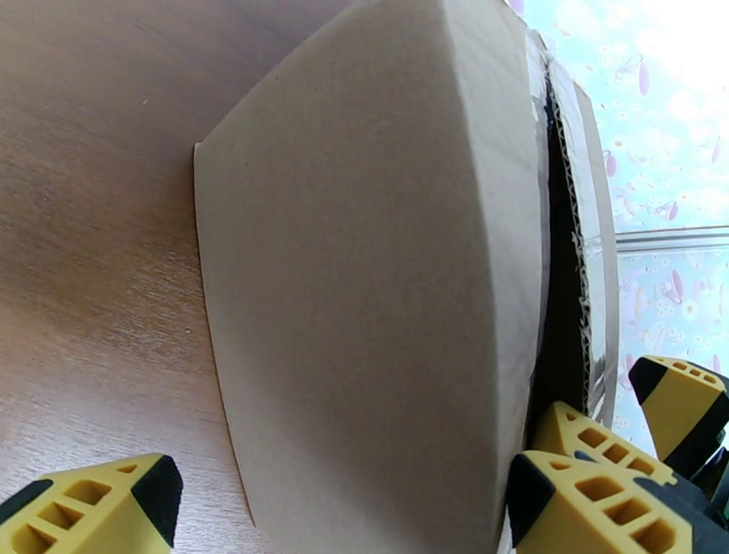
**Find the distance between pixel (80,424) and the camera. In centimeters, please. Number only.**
14.4

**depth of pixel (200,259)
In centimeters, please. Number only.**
18.7

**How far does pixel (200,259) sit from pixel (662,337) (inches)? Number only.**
29.3

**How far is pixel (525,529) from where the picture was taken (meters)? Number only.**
0.074

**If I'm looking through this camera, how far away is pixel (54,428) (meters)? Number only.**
0.134

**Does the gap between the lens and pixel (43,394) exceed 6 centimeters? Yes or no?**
yes

